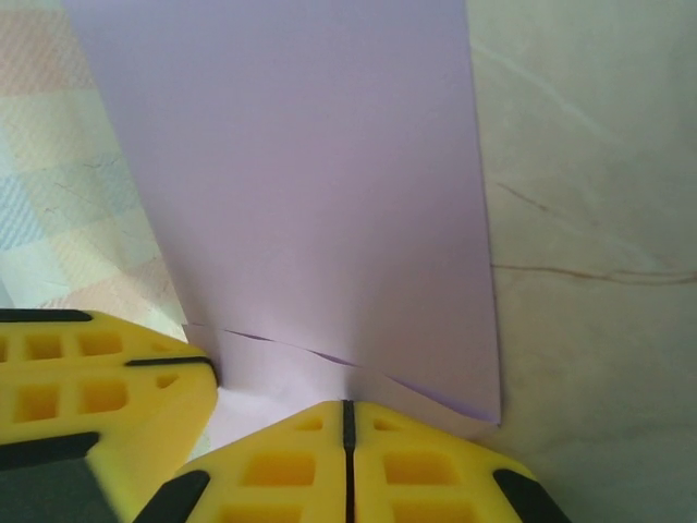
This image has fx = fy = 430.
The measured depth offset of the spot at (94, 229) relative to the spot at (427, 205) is 11 centimeters.
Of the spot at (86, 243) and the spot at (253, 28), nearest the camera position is the spot at (253, 28).
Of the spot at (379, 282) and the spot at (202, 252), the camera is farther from the spot at (202, 252).
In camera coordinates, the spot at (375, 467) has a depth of 6 centimeters.
